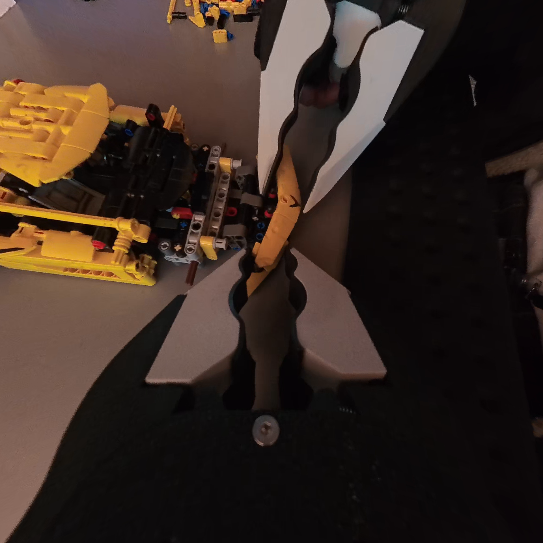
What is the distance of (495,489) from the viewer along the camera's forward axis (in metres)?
0.106

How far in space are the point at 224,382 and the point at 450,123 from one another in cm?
25.6

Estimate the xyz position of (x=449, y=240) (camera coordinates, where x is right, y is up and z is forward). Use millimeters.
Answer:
(119, 21, 152)

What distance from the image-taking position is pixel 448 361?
12.6cm

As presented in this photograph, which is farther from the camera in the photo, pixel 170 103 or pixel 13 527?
pixel 170 103

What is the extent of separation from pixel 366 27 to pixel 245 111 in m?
0.124

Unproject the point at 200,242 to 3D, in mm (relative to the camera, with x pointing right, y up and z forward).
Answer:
(-43, 18, 140)

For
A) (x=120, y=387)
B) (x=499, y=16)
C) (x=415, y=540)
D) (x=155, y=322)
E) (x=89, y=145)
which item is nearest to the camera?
(x=415, y=540)

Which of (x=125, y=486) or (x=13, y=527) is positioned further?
(x=13, y=527)

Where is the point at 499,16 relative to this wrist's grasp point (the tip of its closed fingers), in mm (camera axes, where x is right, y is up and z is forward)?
(175, 181, 22)

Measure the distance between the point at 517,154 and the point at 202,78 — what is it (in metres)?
0.314

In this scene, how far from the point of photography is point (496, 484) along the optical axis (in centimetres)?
10.7

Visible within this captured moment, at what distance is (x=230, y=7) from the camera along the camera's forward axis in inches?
10.70

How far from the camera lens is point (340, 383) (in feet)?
0.209

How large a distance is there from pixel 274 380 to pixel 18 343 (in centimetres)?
16.4

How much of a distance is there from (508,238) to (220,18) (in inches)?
15.38

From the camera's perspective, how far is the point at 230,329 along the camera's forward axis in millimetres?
79

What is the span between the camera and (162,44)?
25.4 centimetres

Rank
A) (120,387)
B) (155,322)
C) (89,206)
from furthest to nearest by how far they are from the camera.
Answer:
(89,206) > (155,322) > (120,387)

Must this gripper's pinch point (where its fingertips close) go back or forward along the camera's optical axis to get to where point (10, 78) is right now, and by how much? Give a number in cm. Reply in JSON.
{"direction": "forward", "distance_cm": 7.7}

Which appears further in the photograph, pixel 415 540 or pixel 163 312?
pixel 163 312

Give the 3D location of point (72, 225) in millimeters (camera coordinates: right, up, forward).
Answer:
(-113, 26, 129)

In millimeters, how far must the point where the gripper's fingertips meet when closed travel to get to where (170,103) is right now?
192

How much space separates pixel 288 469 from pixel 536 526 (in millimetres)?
150

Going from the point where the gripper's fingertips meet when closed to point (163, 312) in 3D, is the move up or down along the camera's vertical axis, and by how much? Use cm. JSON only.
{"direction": "down", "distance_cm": 3.0}

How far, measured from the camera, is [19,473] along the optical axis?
0.400 ft

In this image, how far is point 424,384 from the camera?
63 mm
